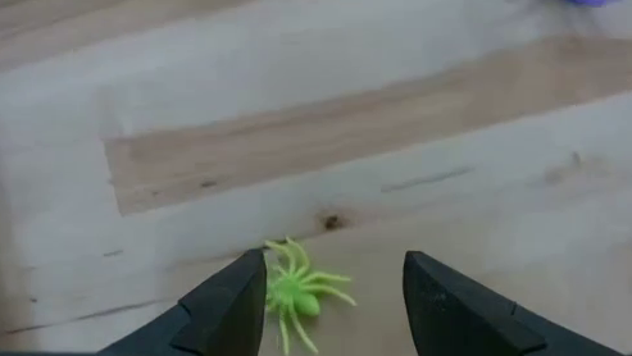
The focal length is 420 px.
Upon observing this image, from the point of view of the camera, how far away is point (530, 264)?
126 mm

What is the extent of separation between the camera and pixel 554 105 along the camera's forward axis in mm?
130

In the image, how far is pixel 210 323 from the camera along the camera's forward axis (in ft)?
0.21

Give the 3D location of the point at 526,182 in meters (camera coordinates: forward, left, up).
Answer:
(0.128, -0.064, -0.002)

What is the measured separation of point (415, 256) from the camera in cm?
10.0

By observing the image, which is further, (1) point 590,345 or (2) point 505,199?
(2) point 505,199

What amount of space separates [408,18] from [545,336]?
0.335ft

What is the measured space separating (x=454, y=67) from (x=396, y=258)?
0.06m

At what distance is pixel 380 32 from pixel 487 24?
3.3cm

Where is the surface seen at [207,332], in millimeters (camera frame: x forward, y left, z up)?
(62, 17, -24)

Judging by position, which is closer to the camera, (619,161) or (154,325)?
(154,325)

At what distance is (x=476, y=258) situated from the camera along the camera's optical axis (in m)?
0.13

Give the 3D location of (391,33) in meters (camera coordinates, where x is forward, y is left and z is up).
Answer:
(0.133, -0.023, 0.045)

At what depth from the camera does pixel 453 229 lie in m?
0.13

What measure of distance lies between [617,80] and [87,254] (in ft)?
0.57

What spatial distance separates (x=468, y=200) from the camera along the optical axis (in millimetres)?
128

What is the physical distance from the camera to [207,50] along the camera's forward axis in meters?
0.13

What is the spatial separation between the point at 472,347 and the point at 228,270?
0.164ft

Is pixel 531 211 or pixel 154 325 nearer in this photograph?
pixel 154 325

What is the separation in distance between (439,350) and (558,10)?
11.2cm

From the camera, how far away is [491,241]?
126 millimetres
